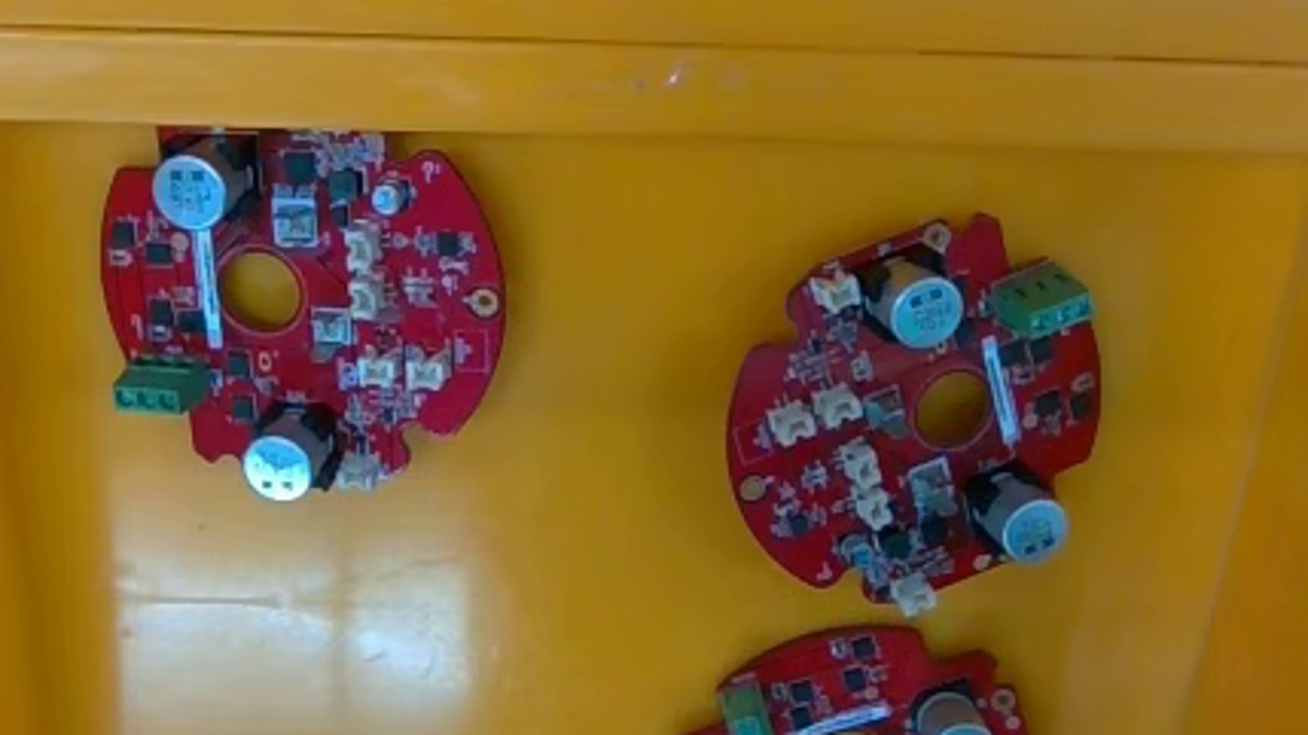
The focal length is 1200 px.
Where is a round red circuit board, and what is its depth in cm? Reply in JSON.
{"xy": [394, 294], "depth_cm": 25.6}
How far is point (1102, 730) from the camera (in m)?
0.31
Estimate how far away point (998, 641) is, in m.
0.30
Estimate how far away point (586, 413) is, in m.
0.28
